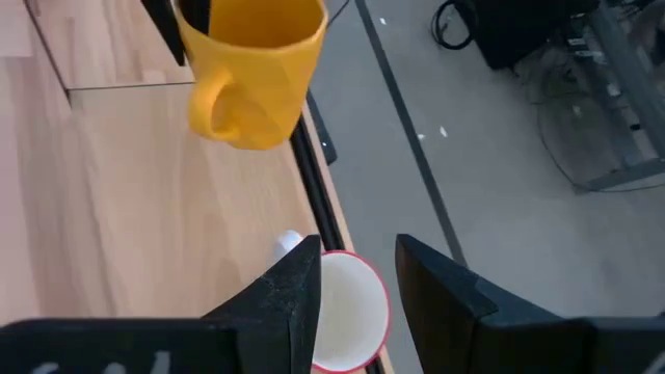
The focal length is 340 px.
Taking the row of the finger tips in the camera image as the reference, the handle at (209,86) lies above it.
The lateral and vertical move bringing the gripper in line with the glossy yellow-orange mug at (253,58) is 2.1 in to the left and 2.3 in up.
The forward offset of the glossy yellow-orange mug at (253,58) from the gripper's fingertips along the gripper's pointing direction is 3.9 in.
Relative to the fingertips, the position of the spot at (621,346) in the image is lower.
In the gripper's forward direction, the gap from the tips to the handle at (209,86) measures 3.7 in.
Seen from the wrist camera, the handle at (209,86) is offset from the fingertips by 3.1 in to the left.
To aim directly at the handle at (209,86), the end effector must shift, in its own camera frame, up.
